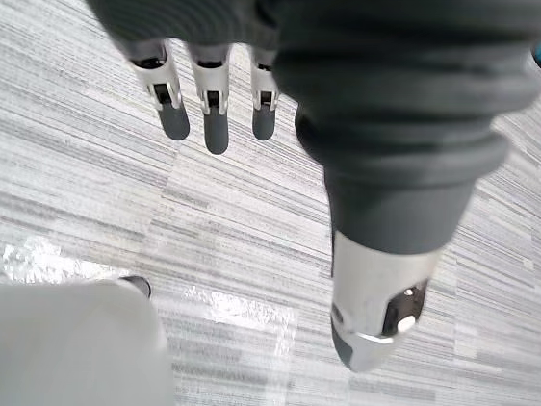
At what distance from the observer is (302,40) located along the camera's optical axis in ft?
0.205

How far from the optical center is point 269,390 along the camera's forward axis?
0.606 metres

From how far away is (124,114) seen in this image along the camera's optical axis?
22.99 inches

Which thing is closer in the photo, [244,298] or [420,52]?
[420,52]

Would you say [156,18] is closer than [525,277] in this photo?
Yes

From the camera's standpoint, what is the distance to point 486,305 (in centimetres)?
95.9

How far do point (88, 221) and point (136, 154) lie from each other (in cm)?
15.5

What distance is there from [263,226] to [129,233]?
0.278m

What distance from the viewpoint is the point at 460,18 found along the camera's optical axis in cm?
5.0

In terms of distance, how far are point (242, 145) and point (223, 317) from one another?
383 mm

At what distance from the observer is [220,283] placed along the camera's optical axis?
23.84 inches

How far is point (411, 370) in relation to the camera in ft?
2.553

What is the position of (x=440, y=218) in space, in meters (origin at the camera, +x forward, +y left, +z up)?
(0.074, -0.042, -0.004)

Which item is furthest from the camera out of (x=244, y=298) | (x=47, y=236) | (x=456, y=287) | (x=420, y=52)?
(x=456, y=287)

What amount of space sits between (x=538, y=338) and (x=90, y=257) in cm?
142.2

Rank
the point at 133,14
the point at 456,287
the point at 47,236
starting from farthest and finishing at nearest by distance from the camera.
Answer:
the point at 456,287 > the point at 47,236 > the point at 133,14

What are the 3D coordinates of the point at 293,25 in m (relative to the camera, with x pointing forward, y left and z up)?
(0.063, -0.005, 0.038)

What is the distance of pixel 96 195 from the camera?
21.03 inches

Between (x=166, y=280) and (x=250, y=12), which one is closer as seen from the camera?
(x=250, y=12)

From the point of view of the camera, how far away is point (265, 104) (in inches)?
6.21

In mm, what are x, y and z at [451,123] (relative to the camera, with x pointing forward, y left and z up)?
(62, -38, 17)

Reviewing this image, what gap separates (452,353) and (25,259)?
105.3 centimetres

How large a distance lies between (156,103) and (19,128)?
52.7 cm
